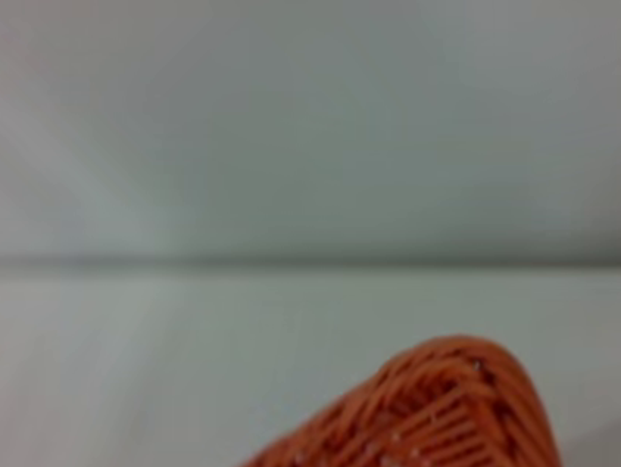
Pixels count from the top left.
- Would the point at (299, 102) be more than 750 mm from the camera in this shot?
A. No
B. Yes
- A. No
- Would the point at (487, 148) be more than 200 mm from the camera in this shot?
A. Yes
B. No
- A. Yes
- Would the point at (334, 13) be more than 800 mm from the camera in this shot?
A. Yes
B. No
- B. No
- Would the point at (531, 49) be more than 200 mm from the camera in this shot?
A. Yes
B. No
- A. Yes
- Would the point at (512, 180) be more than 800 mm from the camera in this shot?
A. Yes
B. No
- B. No
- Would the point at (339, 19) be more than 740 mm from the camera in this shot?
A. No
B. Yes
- A. No
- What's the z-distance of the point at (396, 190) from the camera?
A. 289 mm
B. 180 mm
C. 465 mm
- C. 465 mm
